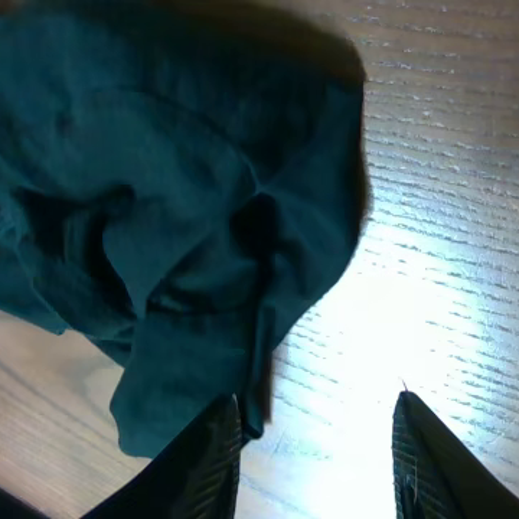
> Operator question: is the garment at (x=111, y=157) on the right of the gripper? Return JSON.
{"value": false}
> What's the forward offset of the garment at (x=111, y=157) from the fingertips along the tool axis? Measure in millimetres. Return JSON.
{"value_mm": 90}
